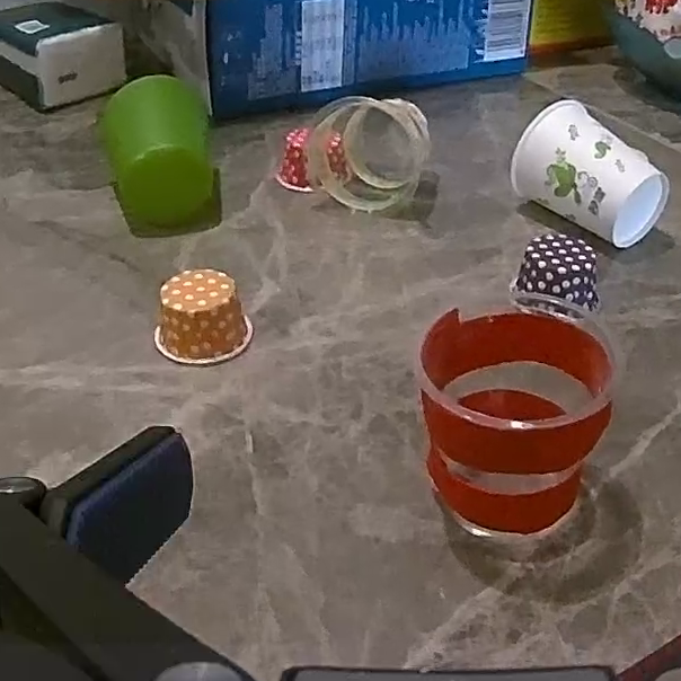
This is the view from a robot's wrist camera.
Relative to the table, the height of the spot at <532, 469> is 47 mm.
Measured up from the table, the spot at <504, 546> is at 0 mm.
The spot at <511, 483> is 39 mm above the table.
